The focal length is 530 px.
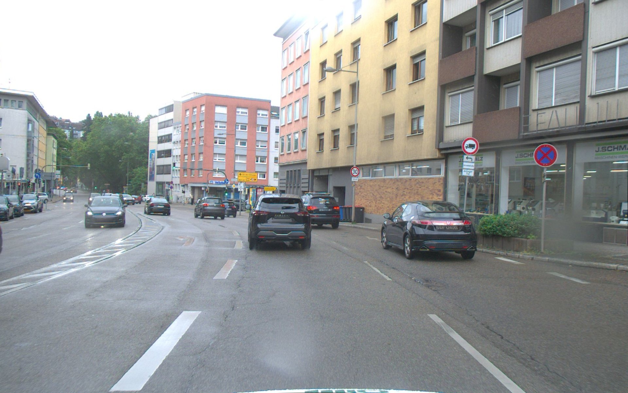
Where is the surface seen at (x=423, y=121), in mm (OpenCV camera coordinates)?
(5547, -3646, 28081)

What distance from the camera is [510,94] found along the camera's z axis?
23.1m

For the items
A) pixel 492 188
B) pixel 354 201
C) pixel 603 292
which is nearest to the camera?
pixel 603 292

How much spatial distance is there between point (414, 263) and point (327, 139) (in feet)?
95.4

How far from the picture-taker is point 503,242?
1539 cm

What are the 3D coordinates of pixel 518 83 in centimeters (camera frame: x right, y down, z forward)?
(851, -448, 2253)

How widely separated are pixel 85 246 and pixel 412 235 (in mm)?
9713

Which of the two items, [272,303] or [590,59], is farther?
[590,59]

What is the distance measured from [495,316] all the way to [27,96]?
8733 centimetres

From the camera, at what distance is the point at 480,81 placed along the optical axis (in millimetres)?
23130

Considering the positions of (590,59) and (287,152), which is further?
(287,152)

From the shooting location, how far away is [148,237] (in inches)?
760

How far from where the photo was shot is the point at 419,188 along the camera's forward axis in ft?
94.2

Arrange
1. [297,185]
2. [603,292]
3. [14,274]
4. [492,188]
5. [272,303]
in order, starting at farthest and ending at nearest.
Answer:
[297,185], [492,188], [14,274], [603,292], [272,303]

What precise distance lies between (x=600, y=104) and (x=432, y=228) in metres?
8.35

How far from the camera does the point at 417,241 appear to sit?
12.9m

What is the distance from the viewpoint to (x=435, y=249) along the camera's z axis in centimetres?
1281

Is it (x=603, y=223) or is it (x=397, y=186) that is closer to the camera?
(x=603, y=223)

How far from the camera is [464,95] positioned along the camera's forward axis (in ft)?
81.3

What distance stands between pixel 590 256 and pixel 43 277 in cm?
1237

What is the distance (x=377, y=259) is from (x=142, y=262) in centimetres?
566

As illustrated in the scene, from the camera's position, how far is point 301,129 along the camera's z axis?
4859 centimetres

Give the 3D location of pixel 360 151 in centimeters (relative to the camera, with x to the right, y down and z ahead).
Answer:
(273, -264, 3500)
